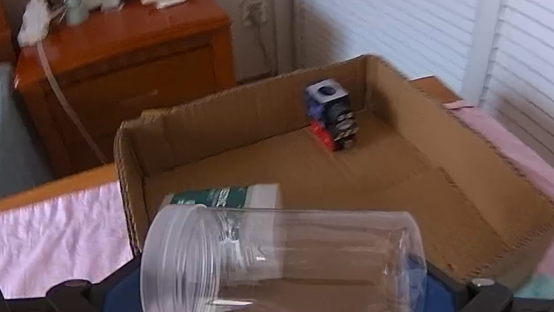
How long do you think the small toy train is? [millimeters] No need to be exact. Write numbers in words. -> Sixty-three millimetres.
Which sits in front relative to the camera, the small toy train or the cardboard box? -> The cardboard box.
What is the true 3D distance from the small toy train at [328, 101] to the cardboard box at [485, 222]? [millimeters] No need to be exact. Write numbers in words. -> One hundred sixty-two millimetres.
